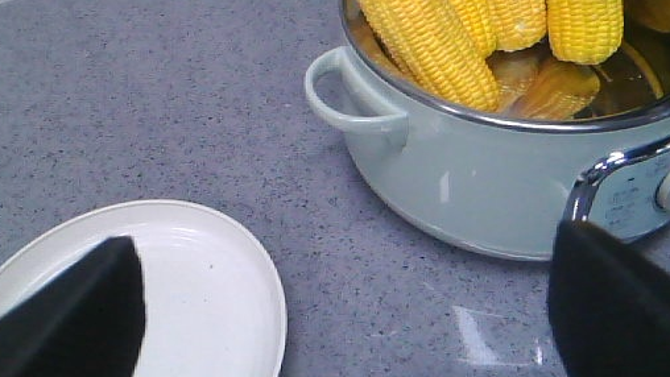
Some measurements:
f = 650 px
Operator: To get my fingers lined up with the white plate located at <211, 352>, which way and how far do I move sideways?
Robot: Left: 0.077 metres.
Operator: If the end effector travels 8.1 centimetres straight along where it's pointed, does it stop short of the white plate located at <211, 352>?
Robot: Yes.
